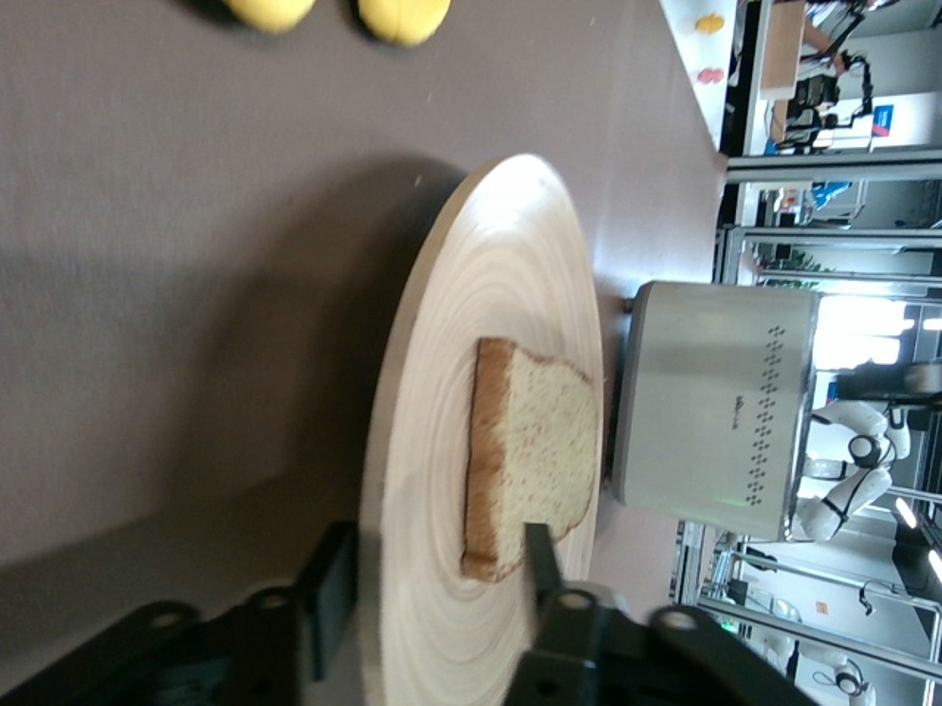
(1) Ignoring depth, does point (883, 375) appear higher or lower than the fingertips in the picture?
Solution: higher
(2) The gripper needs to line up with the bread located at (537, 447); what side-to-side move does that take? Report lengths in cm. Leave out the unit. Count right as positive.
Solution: 4.3
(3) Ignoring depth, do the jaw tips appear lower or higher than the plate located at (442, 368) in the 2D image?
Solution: lower
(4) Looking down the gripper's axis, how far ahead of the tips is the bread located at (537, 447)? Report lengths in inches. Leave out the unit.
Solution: 5.4
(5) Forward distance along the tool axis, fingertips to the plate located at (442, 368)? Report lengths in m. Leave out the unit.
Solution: 0.078
